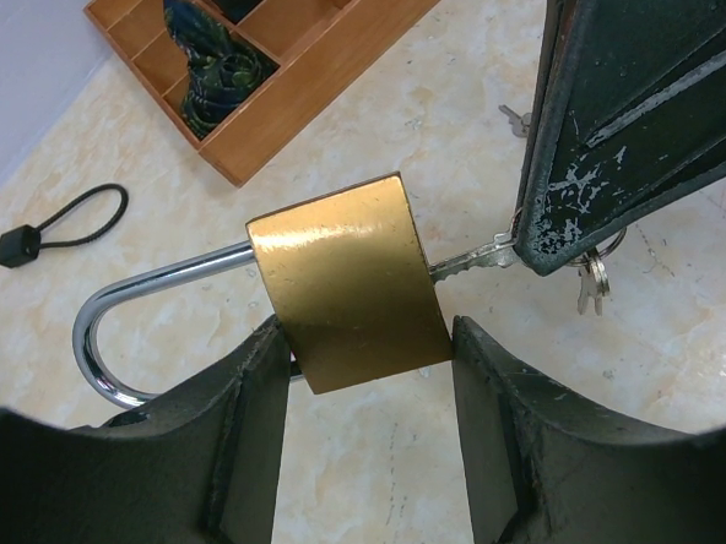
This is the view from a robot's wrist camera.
Along the viewing direction, how far away is the point at (641,98) in cm? A rough figure will do.
=> about 11cm
How far off is the point at (14,32) from whoever took this picture in cm? A rough figure will do.
=> about 50cm
How far does the point at (405,539) sit from the point at (542,406) in cm? A rough figure will do.
=> about 18cm
Looking at this photo, what's the depth of the point at (601,529) in cm? A rough figure will do.
=> about 6cm
Distance between the point at (401,433) and the point at (601,529) please
(Unit: cm) A rough figure will do.
=> about 20cm
Estimate depth: the point at (405,539). (Unit: cm) A rough figure will do.
=> about 23cm
Let me know the depth of the point at (401,433). (Unit: cm) A rough figure will do.
=> about 25cm
